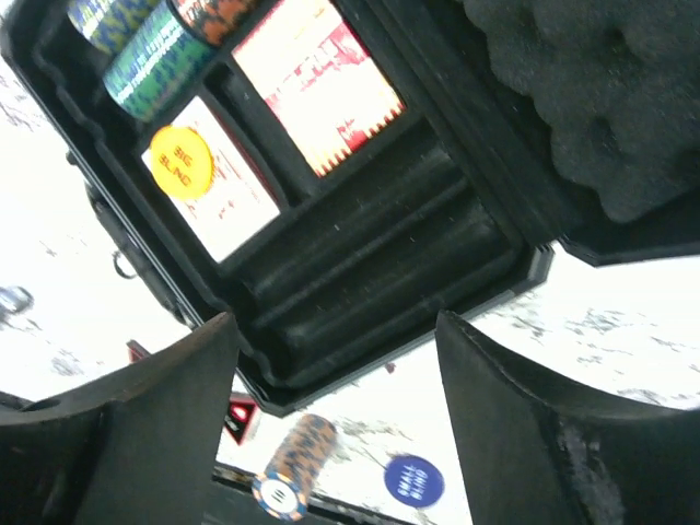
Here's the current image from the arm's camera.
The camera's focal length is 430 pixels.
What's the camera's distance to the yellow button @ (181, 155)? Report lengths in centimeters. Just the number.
28.4
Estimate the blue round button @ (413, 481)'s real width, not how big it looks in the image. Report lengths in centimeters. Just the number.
4.6
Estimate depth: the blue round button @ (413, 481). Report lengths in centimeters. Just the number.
33.5
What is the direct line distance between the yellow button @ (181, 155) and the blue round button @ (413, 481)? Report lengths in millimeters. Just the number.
297
